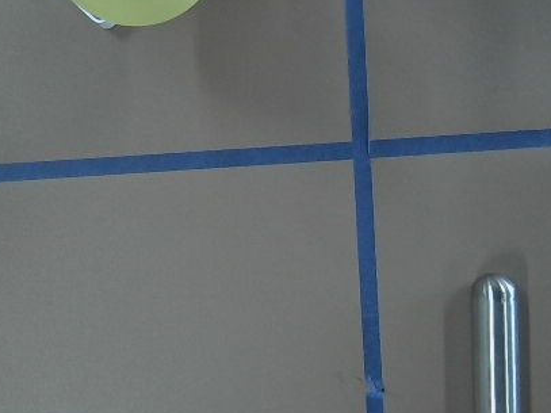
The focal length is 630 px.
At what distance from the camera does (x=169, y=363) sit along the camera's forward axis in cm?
35.5

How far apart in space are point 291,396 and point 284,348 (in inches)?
1.10

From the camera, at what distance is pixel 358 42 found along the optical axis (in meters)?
0.345

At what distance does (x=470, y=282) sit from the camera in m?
0.351

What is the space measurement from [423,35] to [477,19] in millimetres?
30

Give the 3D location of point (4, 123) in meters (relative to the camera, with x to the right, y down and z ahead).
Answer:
(-0.149, -0.045, 0.350)

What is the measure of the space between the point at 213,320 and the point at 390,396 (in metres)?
0.110

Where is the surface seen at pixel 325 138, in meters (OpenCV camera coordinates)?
(0.028, -0.037, 0.348)

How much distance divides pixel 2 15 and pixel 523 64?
0.285m

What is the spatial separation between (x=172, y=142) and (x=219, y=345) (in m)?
0.117

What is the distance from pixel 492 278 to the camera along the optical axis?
1.114ft

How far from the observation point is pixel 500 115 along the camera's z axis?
346 millimetres

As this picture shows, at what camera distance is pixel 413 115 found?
347 mm

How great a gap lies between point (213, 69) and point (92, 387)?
19.1 cm

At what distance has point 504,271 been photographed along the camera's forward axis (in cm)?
35.0

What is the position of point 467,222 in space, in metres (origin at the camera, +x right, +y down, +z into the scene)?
(0.107, 0.009, 0.349)

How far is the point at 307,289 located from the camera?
0.352 m

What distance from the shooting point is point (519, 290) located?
13.82 inches
